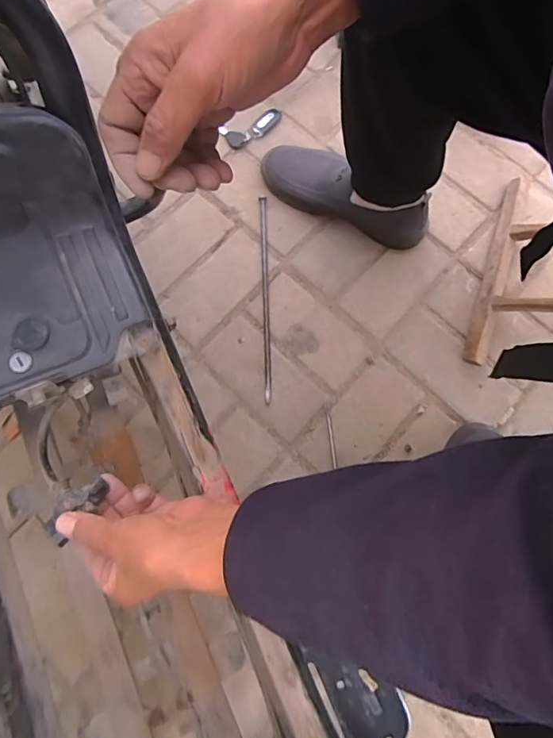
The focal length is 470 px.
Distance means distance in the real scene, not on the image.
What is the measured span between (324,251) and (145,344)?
41.5cm

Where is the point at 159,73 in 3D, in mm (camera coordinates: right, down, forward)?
(-63, -159, 229)

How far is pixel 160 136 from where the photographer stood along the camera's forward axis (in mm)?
234

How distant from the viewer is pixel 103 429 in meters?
0.589

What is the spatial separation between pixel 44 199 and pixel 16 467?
0.445 metres

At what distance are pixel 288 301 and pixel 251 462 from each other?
250 mm

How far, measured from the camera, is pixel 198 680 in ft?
1.856

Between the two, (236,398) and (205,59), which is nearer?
(205,59)

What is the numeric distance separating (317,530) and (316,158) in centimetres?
62.2

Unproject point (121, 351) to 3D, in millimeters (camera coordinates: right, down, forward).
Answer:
(-142, -19, 429)

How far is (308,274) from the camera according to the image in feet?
2.468

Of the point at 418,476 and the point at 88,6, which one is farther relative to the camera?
the point at 88,6

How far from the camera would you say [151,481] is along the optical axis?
0.721 meters

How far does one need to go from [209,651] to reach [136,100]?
1.857 feet

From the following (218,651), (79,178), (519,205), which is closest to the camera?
(79,178)

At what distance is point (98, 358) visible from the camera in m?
0.419

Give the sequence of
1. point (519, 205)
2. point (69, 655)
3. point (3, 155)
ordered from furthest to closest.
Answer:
point (519, 205) > point (69, 655) > point (3, 155)

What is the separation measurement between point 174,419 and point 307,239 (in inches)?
16.80

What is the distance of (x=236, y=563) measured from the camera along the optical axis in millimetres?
308

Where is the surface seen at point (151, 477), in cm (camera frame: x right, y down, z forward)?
(-18.6, 15.2, 72.3)

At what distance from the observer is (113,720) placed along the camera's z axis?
0.535m

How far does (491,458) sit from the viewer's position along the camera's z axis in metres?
0.241

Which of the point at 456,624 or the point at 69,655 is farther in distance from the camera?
the point at 69,655
